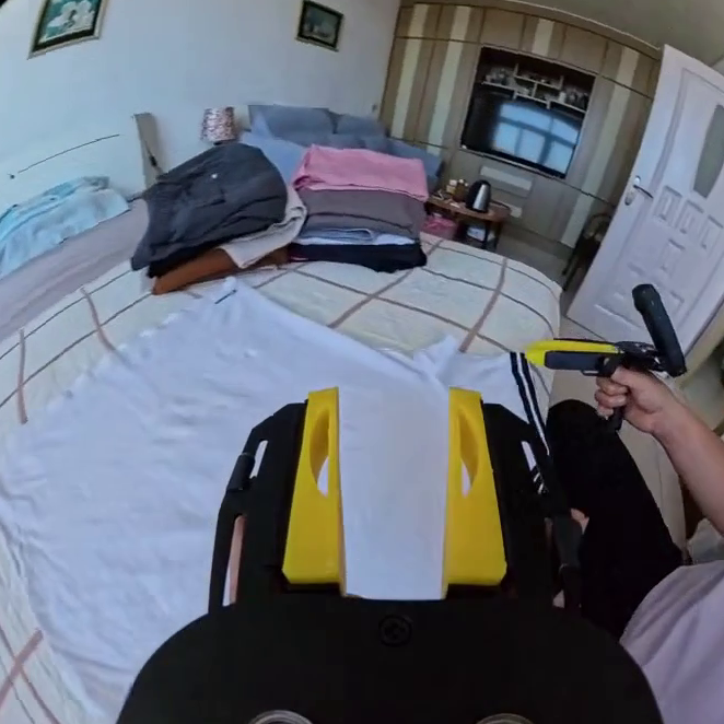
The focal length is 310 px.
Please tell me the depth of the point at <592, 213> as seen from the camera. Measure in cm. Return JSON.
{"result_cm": 269.3}
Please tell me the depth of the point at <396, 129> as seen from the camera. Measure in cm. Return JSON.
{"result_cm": 331.4}
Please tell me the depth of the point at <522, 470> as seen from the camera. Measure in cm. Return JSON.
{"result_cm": 7.8}
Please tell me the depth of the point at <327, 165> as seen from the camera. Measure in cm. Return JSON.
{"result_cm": 67.2}
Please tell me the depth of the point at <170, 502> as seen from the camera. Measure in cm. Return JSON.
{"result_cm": 25.4}
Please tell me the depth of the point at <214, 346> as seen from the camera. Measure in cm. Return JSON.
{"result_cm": 44.7}
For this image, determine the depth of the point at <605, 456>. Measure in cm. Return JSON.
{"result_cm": 38.8}
